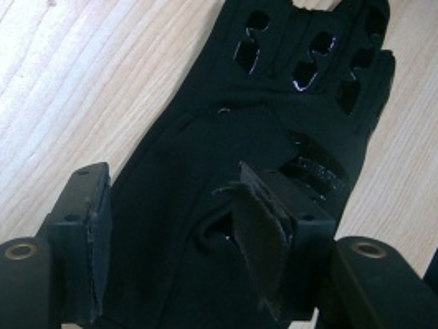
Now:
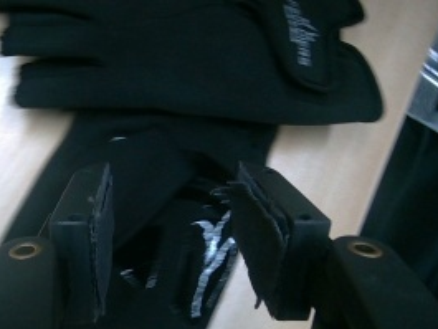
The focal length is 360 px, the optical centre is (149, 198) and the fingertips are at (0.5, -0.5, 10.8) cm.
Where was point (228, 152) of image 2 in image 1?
[332, 136]
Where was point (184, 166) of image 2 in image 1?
[286, 144]
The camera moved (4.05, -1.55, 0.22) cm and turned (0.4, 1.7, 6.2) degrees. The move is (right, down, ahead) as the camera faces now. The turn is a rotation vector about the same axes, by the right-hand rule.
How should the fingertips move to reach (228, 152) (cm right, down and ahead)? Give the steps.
Match in image 1: (332, 136)
Lens distortion: small
Without the rotation = (332, 136) rotated by (-0.4, -1.7, -6.2) degrees = (311, 121)
Shift in x = 311 - 228 = 83 px
Pixels from centre = 311 - 149 = 162 px
Depth = (focal length × move right - pixels from centre × move ahead) / shift = (360 × 4.05 - 162 × 0.22) / 83 = (1458 - 35.64) / 83 = 1422.36 / 83 = 17.1 cm
Right of the camera = (x - centre x) × depth / focal length = (228 - 149) × 17.1 / 360 = 3.8 cm
Down from the camera = (y - centre y) × depth / focal length = (152 - 198) × 17.1 / 360 = -2.2 cm
From the fingertips = (right, down, depth) - fingertips = (3.8, -2.2, 17.1) - (0.5, -0.5, 10.8) = (3.3, -1.7, 6.3) cm
Between the fingers? no
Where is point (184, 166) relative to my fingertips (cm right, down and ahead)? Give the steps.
Match in image 1: (286, 144)
Lens distortion: small
Without the rotation = (286, 144) rotated by (-0.4, -1.7, -6.2) degrees = (267, 133)
Shift in x = 267 - 184 = 83 px
Pixels from centre = 267 - 149 = 118 px
Depth = (focal length × move right - pixels from centre × move ahead) / shift = (360 × 4.05 - 118 × 0.22) / 83 = (1458 - 25.96) / 83 = 1432.04 / 83 = 17.3 cm
Right of the camera = (x - centre x) × depth / focal length = (184 - 149) × 17.3 / 360 = 1.7 cm
Down from the camera = (y - centre y) × depth / focal length = (166 - 198) × 17.3 / 360 = -1.5 cm
From the fingertips = (right, down, depth) - fingertips = (1.7, -1.5, 17.3) - (0.5, -0.5, 10.8) = (1.2, -1.0, 6.5) cm
Between the fingers? no
